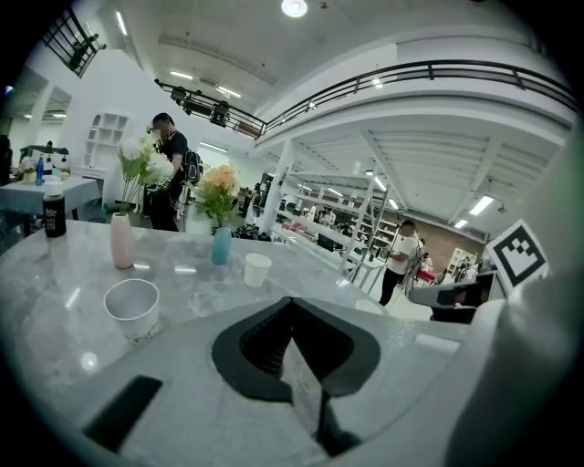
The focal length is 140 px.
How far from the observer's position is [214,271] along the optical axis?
0.355m

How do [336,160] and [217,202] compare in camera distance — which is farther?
[336,160]

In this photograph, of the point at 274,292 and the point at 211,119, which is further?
the point at 211,119

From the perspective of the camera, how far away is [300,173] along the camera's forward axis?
8.022 feet

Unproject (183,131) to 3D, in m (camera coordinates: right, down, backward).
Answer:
(-2.416, -2.195, -2.202)

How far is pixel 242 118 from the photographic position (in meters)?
3.854

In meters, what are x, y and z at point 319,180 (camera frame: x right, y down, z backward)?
(0.518, -0.945, -2.495)

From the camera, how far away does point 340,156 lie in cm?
329.8

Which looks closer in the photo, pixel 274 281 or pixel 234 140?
pixel 274 281

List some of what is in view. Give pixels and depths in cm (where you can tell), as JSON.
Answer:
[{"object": "white cup", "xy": [256, 271], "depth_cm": 33.7}, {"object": "pale grey cup", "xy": [133, 309]}]

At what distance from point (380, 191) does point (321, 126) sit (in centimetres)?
145.2

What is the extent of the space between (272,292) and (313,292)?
13.8 cm

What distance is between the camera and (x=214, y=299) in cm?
26.2

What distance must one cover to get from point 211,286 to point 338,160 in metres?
4.259

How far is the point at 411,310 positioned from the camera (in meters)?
2.057

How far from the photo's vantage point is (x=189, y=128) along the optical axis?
2268 millimetres

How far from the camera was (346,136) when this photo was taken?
7.574ft

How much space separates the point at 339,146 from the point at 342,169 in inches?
57.35
